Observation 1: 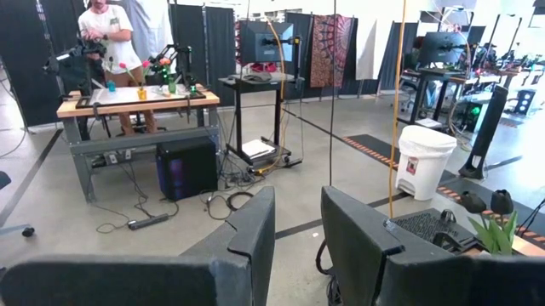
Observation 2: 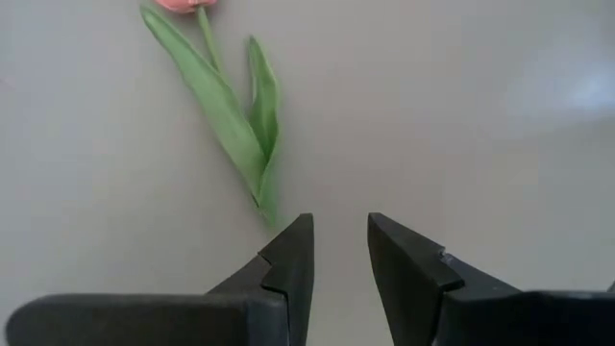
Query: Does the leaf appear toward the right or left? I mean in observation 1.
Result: right
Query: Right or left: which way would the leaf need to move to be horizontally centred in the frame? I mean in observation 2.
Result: right
